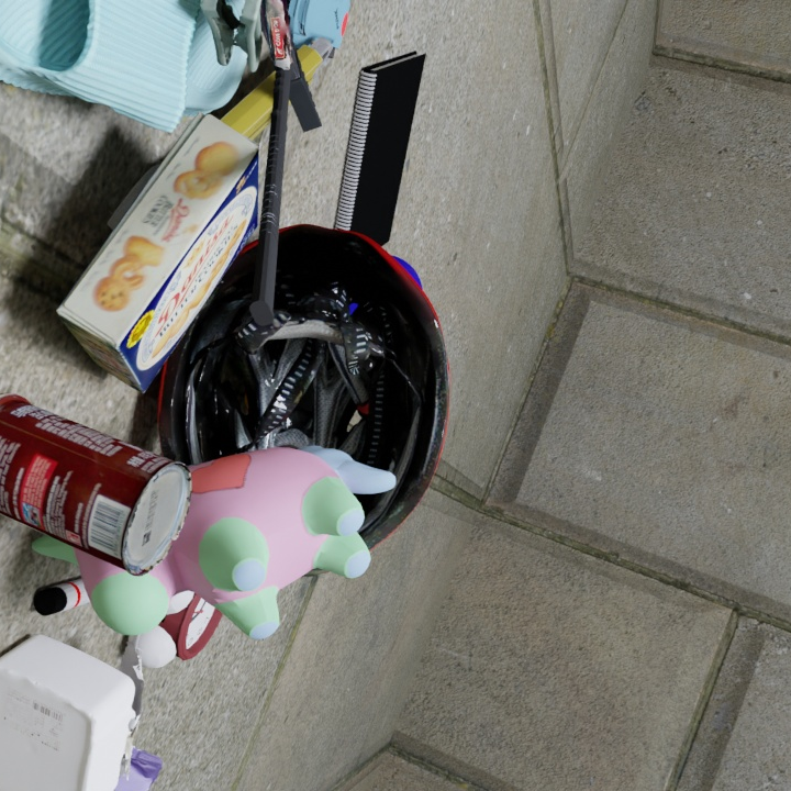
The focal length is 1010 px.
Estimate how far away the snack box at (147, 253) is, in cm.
62.4
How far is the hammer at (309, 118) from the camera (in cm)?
56.9
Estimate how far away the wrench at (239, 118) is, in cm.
69.2
